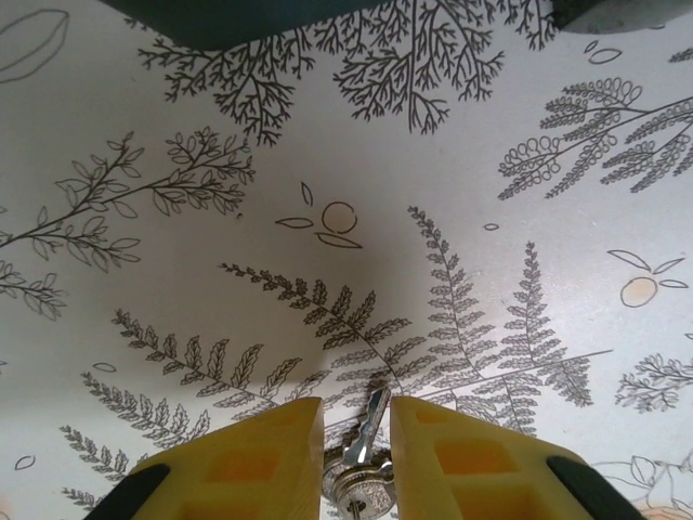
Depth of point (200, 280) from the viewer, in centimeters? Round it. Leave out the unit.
10
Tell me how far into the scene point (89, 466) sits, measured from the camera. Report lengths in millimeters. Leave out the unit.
111
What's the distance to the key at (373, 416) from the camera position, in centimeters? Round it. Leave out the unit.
11
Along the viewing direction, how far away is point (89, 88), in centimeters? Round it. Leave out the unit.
8
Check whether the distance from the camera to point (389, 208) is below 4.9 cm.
no
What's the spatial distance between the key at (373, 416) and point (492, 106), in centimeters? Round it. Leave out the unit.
8
